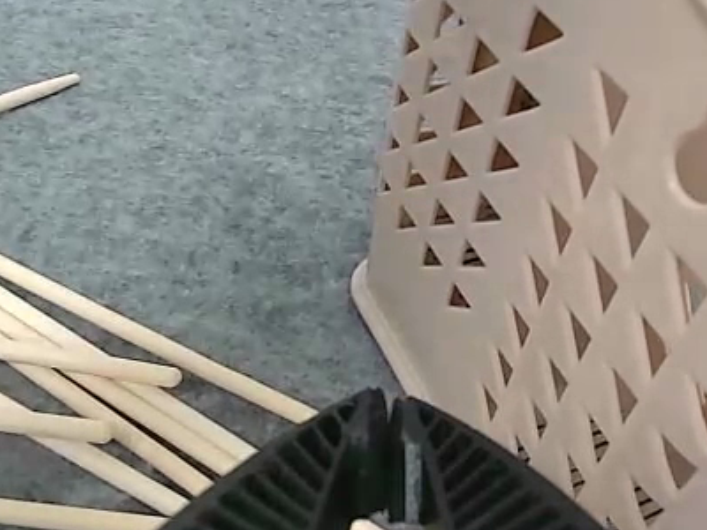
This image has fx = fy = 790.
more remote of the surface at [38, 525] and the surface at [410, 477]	surface at [38, 525]
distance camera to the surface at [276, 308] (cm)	25.7
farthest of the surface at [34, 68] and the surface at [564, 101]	surface at [34, 68]
